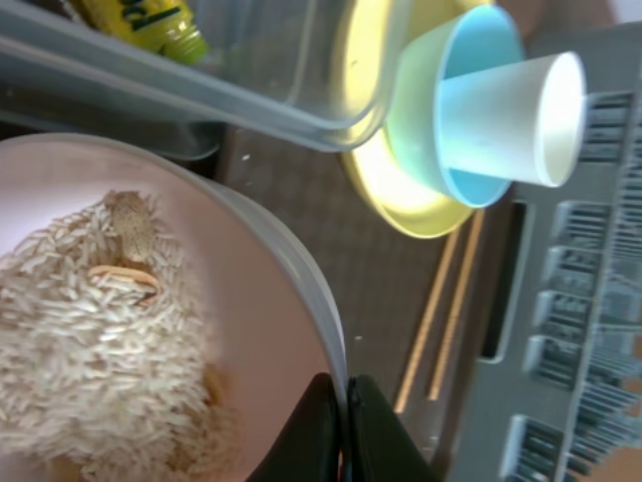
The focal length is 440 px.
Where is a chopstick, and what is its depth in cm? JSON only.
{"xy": [455, 313], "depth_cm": 37.5}
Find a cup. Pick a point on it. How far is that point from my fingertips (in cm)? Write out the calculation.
Where the fingertips would meet: at (333, 395), depth ~ 9.5 cm
Cup: at (511, 106), depth ~ 23.4 cm
Ahead = object depth - fingertip depth = 23.4 - 9.5 = 13.9 cm
Right of the fingertips ~ 9.5 cm
Down from the fingertips ~ -10.7 cm
Total distance = sqrt(ahead**2 + right**2 + down**2) = sqrt(13.9**2 + 9.5**2 + (-10.7)**2) = 19.9 cm
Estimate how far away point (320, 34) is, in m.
0.227
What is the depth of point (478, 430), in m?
0.389
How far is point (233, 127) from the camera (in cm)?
19.9
